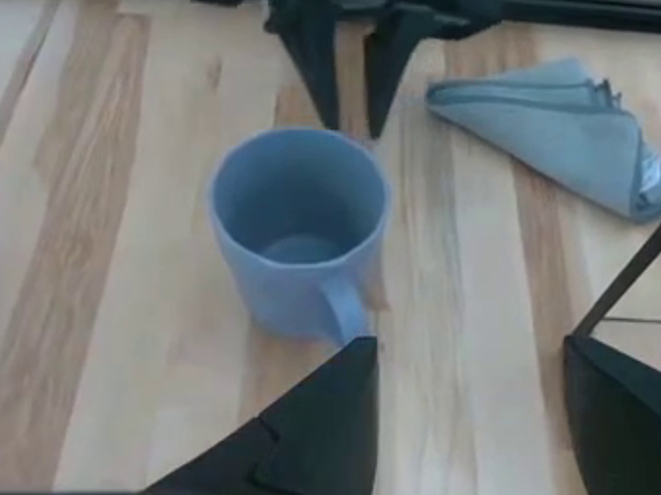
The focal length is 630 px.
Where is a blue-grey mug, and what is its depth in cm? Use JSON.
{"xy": [298, 189], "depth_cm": 36.0}
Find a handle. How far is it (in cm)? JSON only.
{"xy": [341, 317], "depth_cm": 30.4}
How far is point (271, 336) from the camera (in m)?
0.373
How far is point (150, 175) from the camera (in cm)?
42.3
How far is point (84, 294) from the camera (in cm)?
37.2
